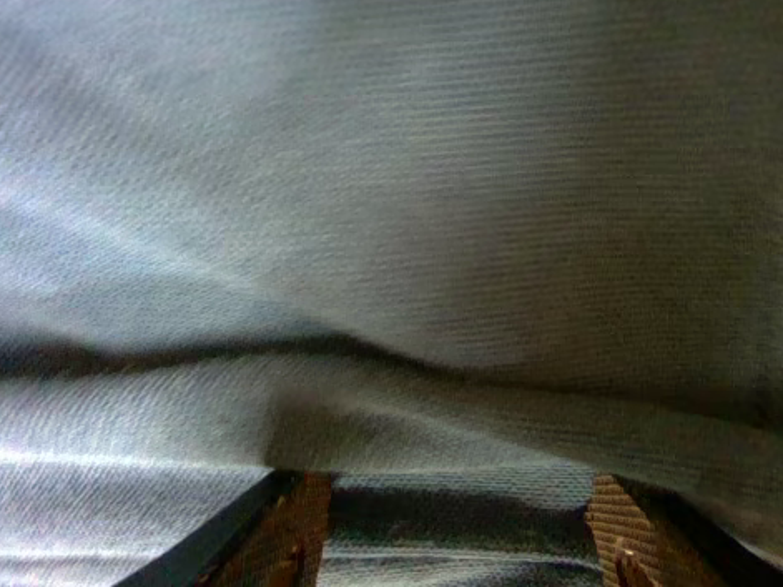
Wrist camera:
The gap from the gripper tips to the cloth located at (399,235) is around 1.9 inches.
